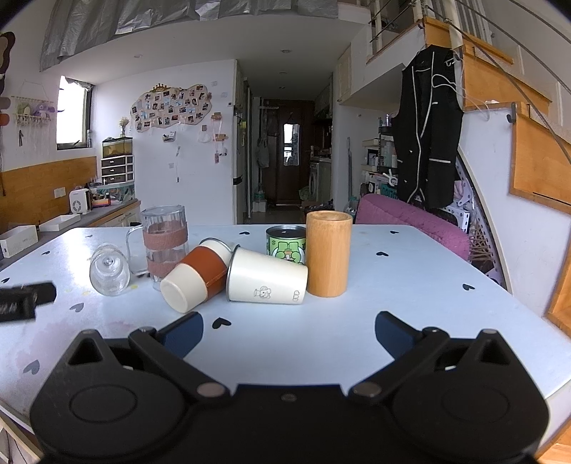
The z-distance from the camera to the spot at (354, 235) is 2.3ft.
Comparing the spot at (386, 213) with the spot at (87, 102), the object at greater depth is the spot at (87, 102).
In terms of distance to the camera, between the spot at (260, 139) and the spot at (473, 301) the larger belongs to the spot at (260, 139).
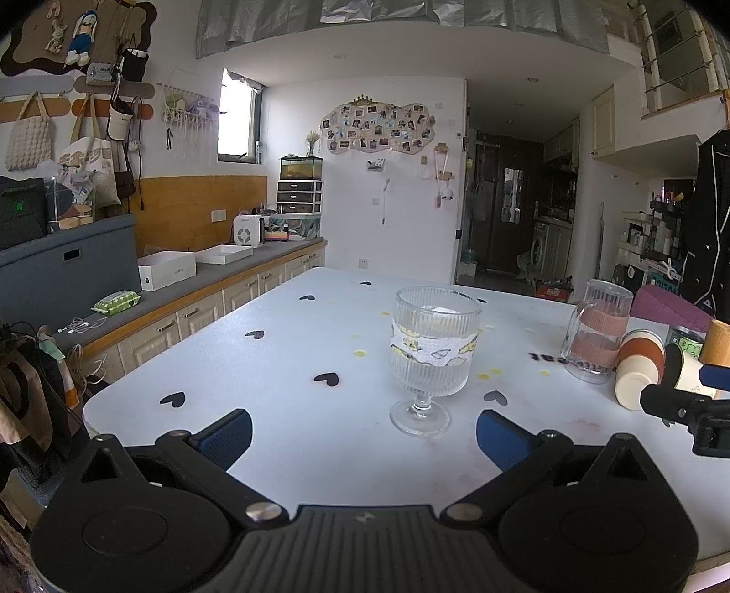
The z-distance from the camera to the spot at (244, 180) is 8.0ft.
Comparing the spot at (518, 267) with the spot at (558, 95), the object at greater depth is the spot at (518, 267).
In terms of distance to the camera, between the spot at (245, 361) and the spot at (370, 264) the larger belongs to the spot at (370, 264).
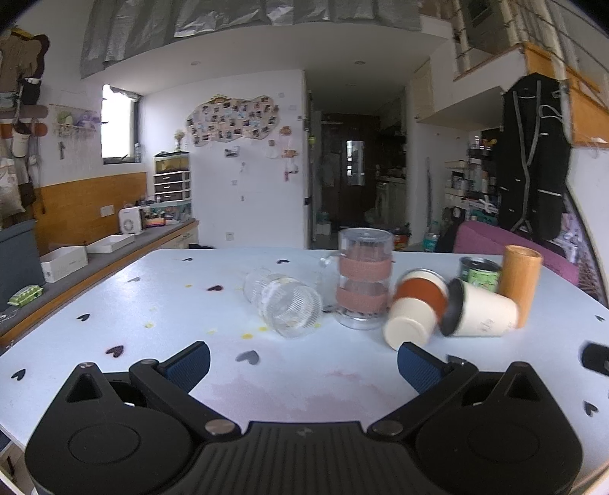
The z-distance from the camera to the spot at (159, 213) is 7.7ft.
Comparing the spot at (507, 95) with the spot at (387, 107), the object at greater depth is the spot at (387, 107).
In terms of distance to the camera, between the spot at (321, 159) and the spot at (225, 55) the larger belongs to the spot at (321, 159).
